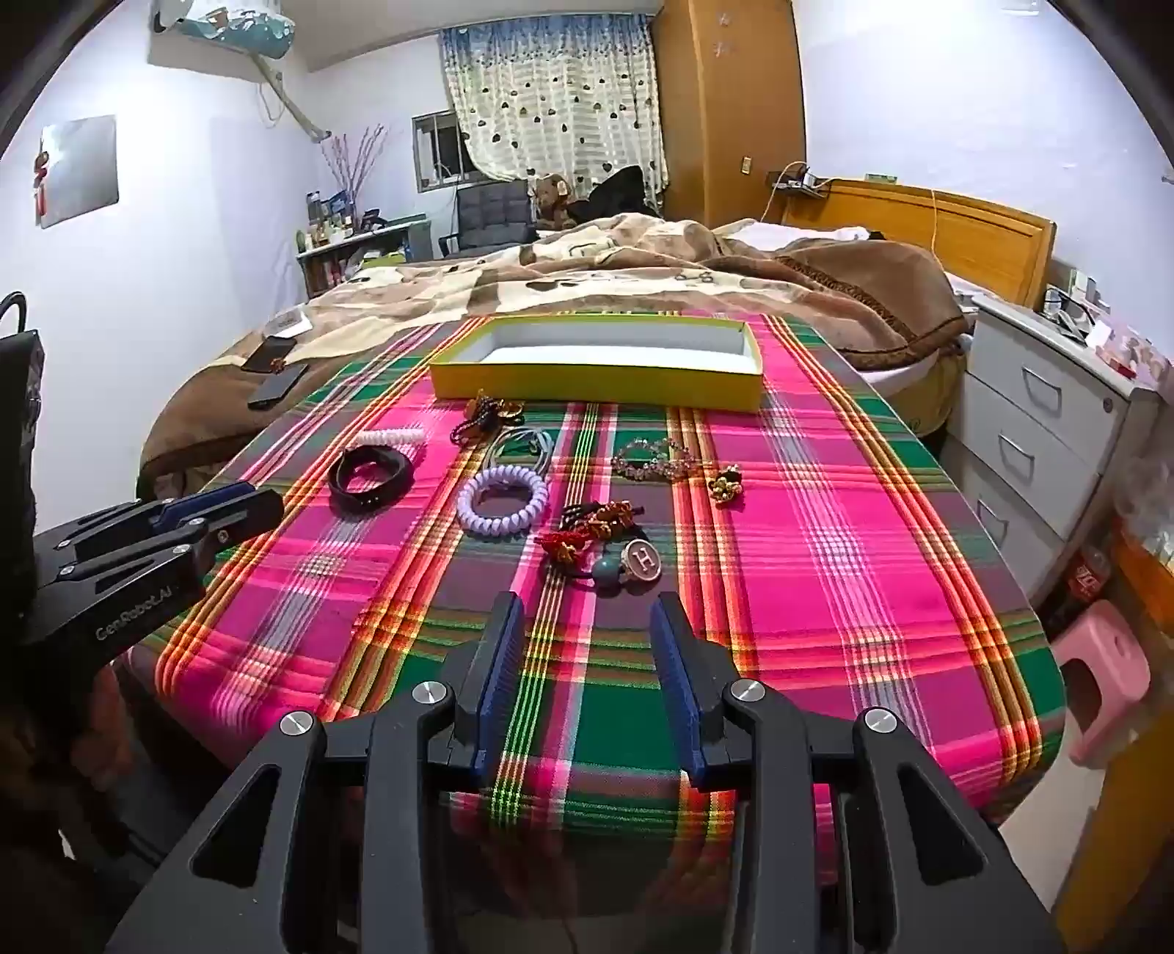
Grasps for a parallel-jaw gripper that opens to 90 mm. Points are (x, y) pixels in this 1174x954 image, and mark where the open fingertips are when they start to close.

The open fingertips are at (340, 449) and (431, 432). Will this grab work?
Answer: No

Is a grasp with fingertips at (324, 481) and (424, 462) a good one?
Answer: Yes

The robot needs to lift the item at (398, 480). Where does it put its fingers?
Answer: [[321, 475], [430, 454]]

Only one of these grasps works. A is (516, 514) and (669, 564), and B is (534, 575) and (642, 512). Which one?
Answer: B

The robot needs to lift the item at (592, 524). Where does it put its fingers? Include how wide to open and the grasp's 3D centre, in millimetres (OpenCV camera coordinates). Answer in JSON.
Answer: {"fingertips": [[517, 584], [645, 498]], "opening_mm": 88, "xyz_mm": [1, 23, 226]}

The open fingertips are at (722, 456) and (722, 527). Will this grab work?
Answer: Yes

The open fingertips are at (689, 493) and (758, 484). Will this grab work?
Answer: Yes

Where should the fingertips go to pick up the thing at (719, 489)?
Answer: [[693, 492], [756, 489]]

